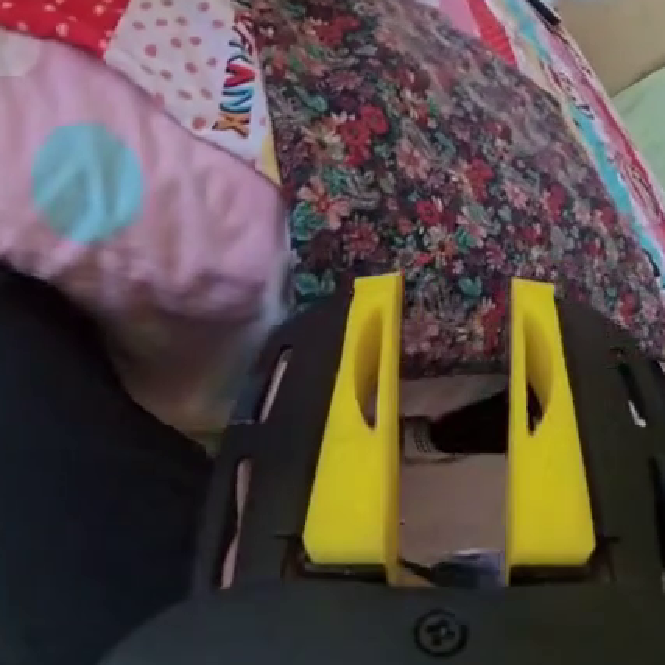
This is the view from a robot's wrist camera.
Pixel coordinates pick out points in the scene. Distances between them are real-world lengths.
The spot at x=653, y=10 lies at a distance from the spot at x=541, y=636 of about 2684mm.
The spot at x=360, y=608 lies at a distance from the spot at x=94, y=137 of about 260mm.
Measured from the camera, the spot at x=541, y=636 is 45mm away.
